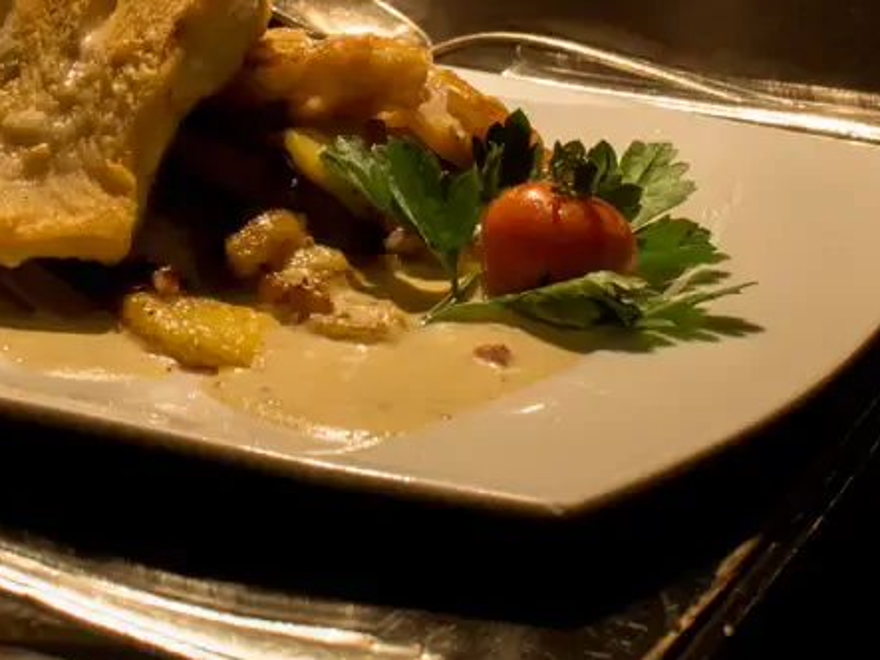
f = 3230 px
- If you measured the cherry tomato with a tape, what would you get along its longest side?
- 0.027 m
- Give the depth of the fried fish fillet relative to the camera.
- 0.605 m
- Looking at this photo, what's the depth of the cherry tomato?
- 0.580 m
